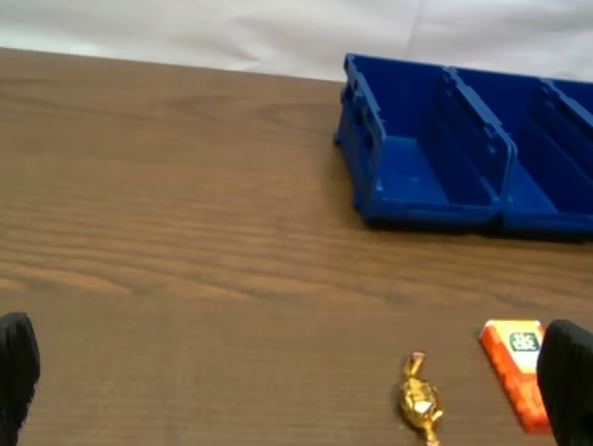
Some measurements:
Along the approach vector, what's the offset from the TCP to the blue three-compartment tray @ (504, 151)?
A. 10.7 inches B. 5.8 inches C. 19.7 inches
A.
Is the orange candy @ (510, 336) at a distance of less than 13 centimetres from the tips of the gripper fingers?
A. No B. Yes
A.
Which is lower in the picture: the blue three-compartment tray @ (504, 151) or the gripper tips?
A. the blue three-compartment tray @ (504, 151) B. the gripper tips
B.
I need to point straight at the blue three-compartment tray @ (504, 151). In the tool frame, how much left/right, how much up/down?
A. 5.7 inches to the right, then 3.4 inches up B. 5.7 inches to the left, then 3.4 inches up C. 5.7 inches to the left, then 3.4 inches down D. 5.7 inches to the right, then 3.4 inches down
D.
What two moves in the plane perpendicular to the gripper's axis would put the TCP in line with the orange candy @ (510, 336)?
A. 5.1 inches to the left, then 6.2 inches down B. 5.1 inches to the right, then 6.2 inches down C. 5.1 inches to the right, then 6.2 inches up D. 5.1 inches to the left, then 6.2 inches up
B.
